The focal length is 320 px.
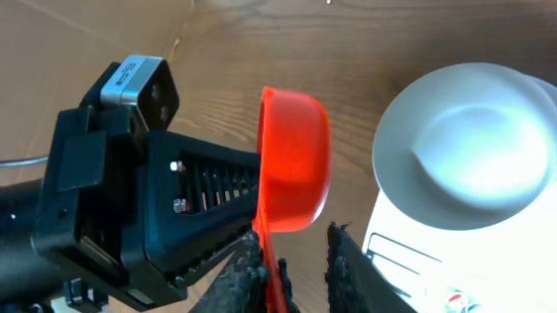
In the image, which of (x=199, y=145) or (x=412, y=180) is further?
(x=412, y=180)

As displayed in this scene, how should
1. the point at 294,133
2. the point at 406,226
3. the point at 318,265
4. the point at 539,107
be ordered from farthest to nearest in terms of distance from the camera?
1. the point at 318,265
2. the point at 406,226
3. the point at 539,107
4. the point at 294,133

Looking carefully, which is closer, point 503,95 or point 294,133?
point 294,133

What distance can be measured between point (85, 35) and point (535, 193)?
2.794ft

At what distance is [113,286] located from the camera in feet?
0.441

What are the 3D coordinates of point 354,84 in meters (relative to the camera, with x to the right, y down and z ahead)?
(0.095, -0.089, 0.396)

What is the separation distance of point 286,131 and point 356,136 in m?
0.269

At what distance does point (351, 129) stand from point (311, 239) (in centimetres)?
13.8

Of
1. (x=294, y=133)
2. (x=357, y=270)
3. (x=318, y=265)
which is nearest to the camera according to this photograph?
(x=357, y=270)

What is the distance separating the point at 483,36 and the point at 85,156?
1.124 ft

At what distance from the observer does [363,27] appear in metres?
0.410

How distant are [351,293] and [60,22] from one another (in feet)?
2.808

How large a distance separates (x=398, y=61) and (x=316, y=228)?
21.4 cm

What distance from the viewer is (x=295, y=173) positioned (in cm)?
12.1

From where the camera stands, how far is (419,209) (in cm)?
23.7

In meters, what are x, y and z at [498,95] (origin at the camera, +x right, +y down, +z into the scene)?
(0.158, -0.044, 0.225)

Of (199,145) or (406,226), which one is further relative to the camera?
(406,226)

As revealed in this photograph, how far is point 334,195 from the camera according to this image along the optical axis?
37.4cm

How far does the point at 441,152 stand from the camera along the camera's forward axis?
0.857ft

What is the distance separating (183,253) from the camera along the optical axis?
0.132 meters

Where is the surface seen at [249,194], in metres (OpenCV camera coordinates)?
(-0.013, 0.018, 0.151)

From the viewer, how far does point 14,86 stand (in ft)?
2.193

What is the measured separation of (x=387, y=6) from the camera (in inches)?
15.38
